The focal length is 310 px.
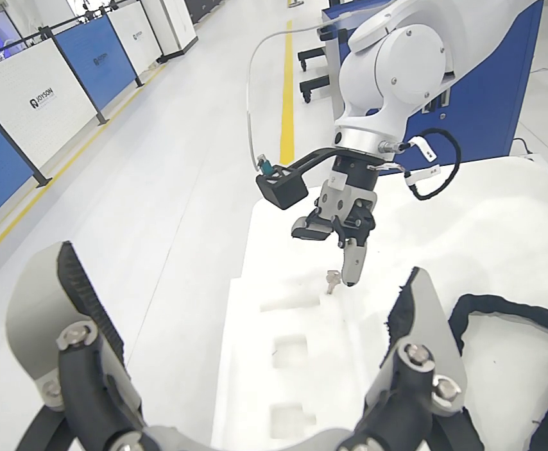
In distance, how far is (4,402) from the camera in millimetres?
1148

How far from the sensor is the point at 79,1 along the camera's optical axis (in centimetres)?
528.0

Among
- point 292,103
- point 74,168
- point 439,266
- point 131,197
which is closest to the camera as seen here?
point 439,266

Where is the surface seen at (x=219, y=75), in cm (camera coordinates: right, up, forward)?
(-70.9, 192.6, 404.8)

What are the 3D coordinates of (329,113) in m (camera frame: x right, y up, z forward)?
(0.423, 0.855, 2.461)

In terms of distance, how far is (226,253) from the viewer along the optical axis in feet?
5.133

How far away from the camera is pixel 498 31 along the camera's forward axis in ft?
1.086

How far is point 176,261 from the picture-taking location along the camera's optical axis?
1.604 metres

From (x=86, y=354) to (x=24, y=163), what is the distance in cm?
363.6

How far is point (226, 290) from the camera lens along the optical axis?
4.547 feet

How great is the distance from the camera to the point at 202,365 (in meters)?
1.123

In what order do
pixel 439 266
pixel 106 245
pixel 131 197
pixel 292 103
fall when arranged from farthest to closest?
pixel 292 103 > pixel 131 197 > pixel 106 245 > pixel 439 266

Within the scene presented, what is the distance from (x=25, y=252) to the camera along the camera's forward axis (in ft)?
6.717

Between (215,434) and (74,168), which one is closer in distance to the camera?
(215,434)

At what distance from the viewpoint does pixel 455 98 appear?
114.2 centimetres

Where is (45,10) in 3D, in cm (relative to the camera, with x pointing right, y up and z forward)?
(-408.9, 389.9, 524.1)

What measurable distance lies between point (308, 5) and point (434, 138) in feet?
17.250

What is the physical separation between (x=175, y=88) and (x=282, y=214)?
4.147m

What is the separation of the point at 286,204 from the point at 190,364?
104.6 cm

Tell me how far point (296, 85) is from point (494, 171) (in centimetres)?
272.8

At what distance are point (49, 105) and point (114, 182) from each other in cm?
151.6

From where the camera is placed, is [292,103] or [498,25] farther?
[292,103]

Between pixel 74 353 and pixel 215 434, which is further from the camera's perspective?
pixel 215 434
